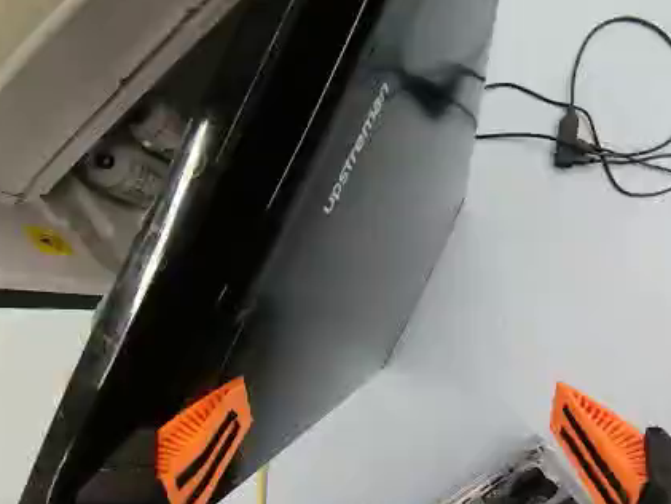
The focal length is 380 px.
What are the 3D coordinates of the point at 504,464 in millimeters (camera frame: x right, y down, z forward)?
(362, 460, 725)

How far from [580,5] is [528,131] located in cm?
33.5

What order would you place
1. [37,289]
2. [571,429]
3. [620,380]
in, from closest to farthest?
[571,429]
[37,289]
[620,380]

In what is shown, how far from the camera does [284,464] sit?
89.3cm

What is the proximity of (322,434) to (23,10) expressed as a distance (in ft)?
2.884

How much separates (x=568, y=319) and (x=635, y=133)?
468mm

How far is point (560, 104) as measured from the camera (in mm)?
898

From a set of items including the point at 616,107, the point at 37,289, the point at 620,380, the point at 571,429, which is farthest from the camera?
the point at 616,107

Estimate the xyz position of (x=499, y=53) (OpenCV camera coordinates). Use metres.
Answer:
(0.408, -0.488, 0.964)

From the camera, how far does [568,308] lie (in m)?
0.808

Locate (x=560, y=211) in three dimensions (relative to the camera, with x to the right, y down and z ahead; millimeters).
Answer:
(532, -100, 855)

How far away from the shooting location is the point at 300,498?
875mm

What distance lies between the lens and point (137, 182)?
0.477 meters

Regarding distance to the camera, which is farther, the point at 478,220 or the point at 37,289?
the point at 478,220

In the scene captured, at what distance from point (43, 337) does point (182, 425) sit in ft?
4.038

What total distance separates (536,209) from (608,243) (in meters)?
0.183

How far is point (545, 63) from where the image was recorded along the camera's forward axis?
3.036ft

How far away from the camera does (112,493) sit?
111 mm

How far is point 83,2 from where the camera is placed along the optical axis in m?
0.223

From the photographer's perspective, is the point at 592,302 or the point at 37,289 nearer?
the point at 37,289

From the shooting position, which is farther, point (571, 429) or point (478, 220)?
point (478, 220)

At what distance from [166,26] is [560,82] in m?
0.920

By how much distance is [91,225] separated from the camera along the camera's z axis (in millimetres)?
423
